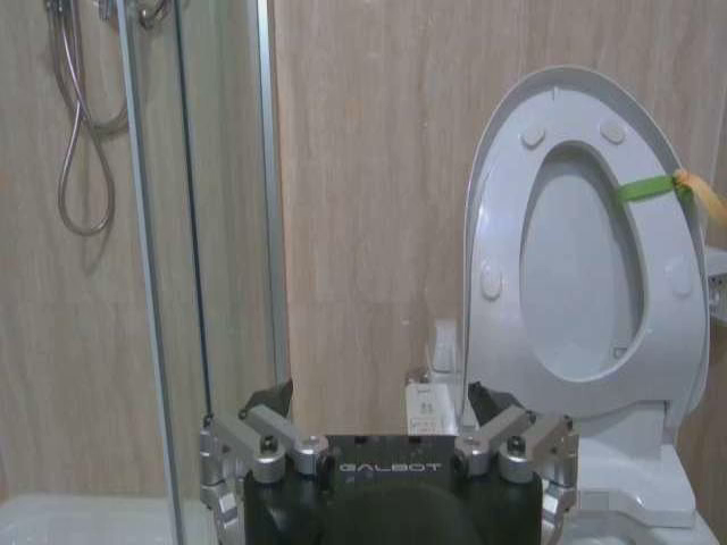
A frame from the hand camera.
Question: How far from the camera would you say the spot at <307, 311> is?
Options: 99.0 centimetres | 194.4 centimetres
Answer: 99.0 centimetres

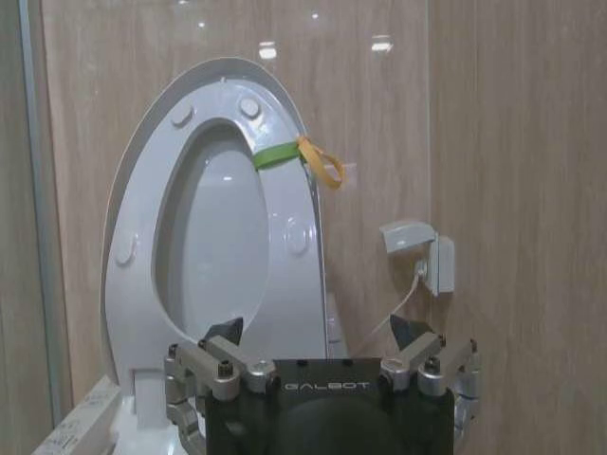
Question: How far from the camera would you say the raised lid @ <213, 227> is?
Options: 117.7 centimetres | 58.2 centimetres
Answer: 58.2 centimetres

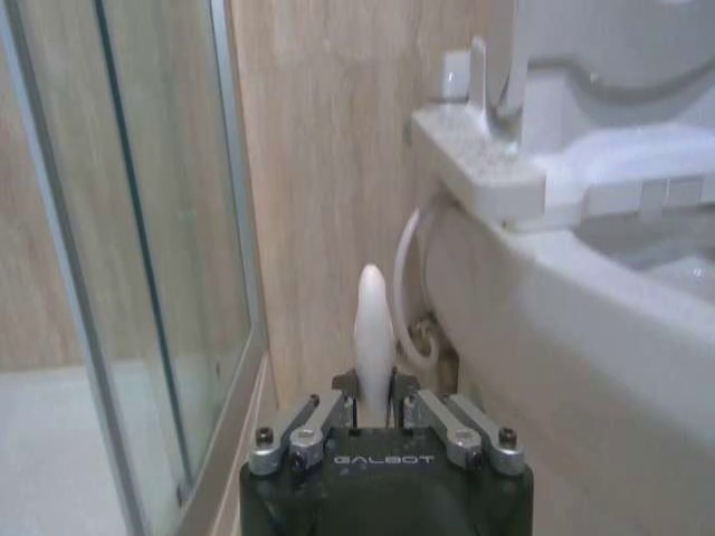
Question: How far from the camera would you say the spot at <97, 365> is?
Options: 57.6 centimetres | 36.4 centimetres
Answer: 36.4 centimetres

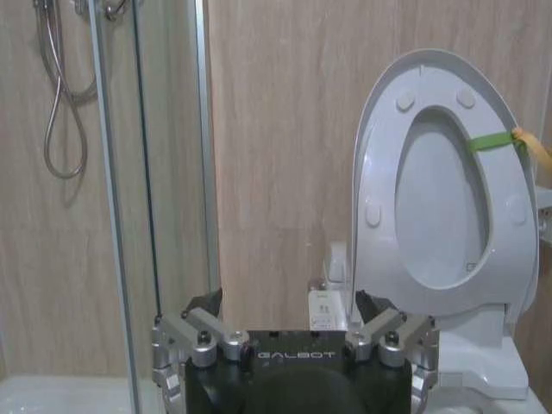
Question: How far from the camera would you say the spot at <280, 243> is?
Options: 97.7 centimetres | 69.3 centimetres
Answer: 97.7 centimetres

